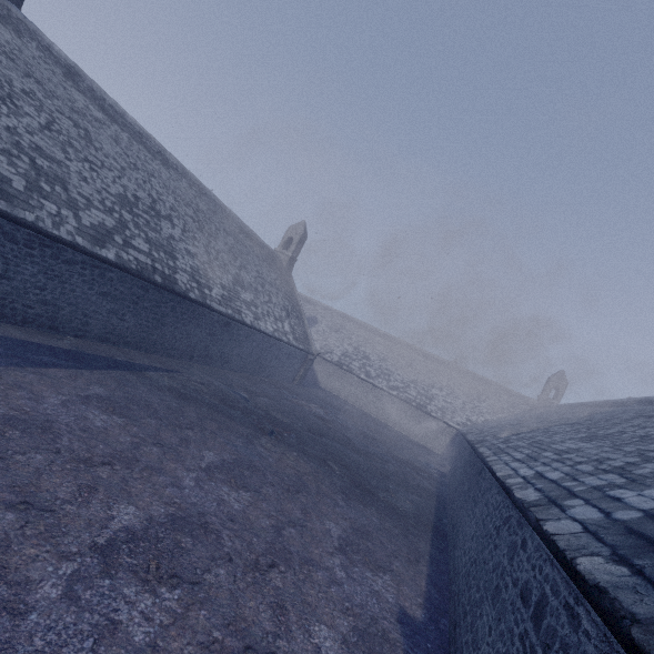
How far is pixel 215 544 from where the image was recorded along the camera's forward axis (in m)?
5.66

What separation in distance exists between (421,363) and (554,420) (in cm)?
2066

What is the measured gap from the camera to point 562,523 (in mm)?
4151

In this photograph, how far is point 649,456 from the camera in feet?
20.4

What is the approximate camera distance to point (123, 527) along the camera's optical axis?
499cm

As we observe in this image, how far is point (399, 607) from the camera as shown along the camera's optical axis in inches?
260

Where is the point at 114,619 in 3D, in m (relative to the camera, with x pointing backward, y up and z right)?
(-3.74, -3.06, -2.23)

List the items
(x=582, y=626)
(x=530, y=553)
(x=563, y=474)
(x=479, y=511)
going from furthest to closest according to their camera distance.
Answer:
(x=479, y=511) > (x=563, y=474) > (x=530, y=553) > (x=582, y=626)

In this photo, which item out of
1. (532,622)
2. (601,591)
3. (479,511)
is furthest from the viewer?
(479,511)

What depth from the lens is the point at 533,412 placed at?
3038cm

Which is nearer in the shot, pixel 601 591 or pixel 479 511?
pixel 601 591

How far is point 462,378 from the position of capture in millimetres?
39288

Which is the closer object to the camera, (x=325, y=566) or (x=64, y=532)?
(x=64, y=532)

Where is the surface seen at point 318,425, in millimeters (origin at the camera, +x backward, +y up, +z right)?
(-18198, -5015, -483)

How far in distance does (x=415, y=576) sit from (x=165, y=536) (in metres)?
5.75

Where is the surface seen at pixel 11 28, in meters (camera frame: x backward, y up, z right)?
(-11.64, 10.19, -10.77)

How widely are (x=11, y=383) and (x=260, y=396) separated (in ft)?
37.4

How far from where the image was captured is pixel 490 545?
669 cm

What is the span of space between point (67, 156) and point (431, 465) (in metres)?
25.3

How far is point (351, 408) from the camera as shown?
3326 centimetres

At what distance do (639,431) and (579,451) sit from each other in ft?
6.39

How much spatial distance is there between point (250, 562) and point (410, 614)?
3.23 m

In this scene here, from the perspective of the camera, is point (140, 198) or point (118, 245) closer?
point (118, 245)
